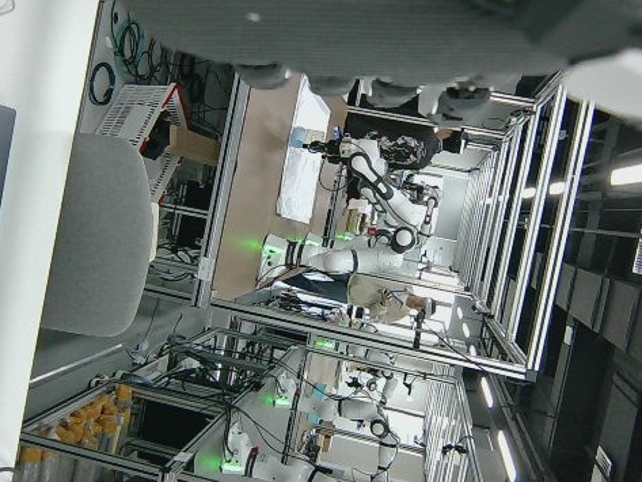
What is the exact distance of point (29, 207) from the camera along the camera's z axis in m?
1.018

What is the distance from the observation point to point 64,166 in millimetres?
1056

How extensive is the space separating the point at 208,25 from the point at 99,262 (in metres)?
1.148

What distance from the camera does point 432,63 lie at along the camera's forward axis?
0.117 metres

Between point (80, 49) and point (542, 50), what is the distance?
107.4 centimetres

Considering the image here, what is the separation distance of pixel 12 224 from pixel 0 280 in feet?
0.295

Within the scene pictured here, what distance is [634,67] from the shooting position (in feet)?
0.335

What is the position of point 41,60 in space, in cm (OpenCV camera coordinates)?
(-43.9, -28.4, 99.1)

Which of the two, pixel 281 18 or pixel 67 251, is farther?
pixel 67 251

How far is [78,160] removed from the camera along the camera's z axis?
1.153m

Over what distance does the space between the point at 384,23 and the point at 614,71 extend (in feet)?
0.130

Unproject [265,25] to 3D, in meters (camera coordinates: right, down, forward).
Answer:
(-0.010, -0.038, 0.110)

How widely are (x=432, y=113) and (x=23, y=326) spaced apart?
100.8cm

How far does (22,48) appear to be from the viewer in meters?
0.966

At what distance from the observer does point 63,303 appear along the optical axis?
1206 mm

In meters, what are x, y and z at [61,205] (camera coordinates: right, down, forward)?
(-0.473, -0.065, 1.155)

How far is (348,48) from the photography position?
0.114 m

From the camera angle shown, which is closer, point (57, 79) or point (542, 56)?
point (542, 56)

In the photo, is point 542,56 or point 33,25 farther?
point 33,25

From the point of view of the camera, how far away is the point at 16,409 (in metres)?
1.062

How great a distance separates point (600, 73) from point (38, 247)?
1067 millimetres
